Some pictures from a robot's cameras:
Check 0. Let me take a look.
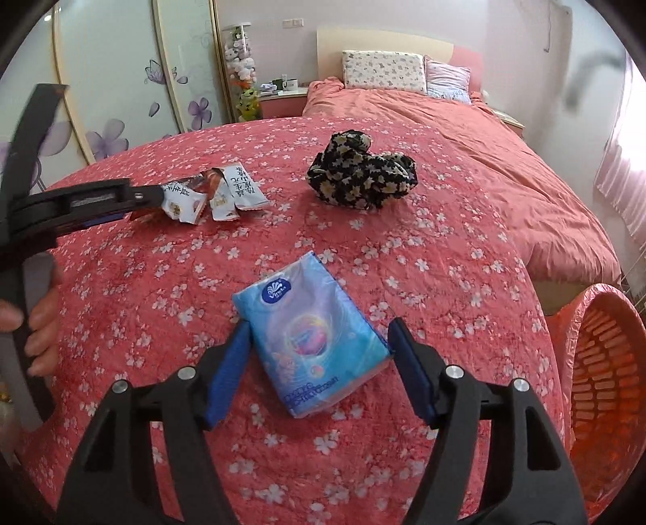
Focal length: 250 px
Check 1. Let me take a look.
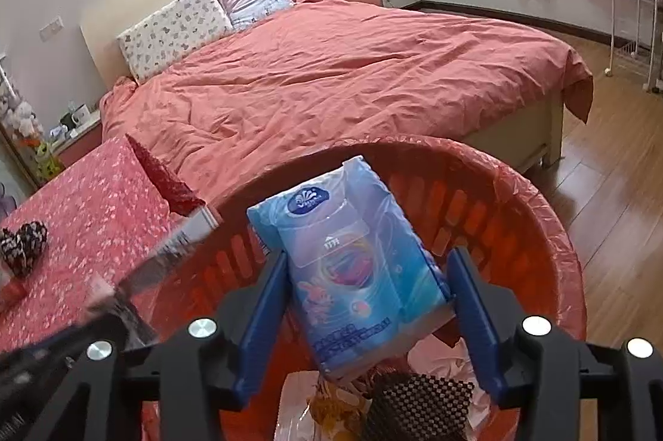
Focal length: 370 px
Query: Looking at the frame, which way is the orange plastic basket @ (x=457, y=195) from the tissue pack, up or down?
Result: Up.
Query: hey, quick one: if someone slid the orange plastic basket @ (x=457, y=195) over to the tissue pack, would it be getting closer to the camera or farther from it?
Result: Closer.
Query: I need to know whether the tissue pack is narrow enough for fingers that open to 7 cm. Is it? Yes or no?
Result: Yes.
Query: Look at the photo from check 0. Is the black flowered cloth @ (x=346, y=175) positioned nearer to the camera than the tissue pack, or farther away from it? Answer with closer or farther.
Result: Farther.
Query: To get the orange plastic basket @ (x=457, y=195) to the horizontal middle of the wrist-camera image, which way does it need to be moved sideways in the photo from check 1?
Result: Left.
